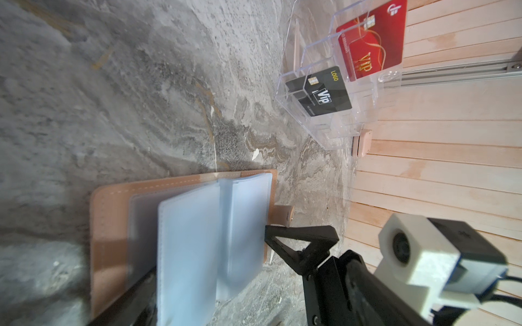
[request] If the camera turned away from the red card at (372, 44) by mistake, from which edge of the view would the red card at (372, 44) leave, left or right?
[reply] right
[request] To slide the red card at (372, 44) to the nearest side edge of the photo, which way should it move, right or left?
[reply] right
